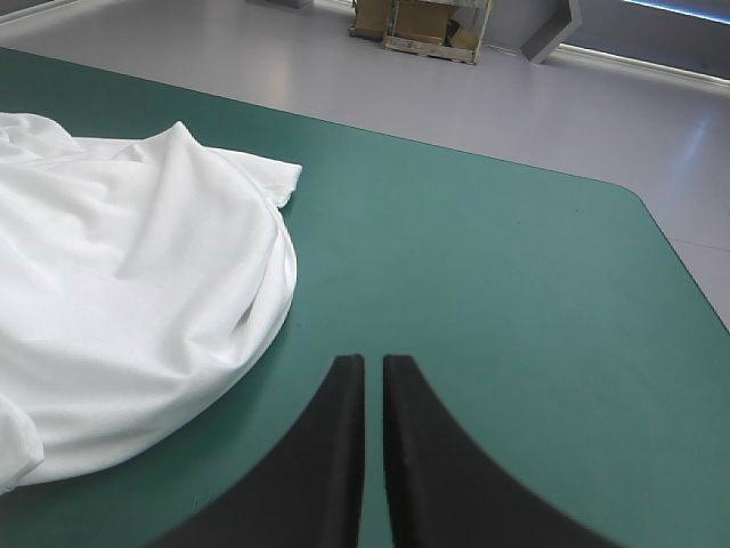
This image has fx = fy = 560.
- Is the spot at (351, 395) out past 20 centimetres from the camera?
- No
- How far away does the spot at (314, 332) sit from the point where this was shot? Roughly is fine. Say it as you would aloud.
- Thirty-seven centimetres
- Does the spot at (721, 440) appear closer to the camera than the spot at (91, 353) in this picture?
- No
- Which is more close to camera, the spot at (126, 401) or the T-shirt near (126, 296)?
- The spot at (126, 401)
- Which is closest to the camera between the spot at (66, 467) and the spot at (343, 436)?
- The spot at (343, 436)
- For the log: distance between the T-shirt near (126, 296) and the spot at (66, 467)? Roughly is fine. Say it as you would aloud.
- Twelve centimetres
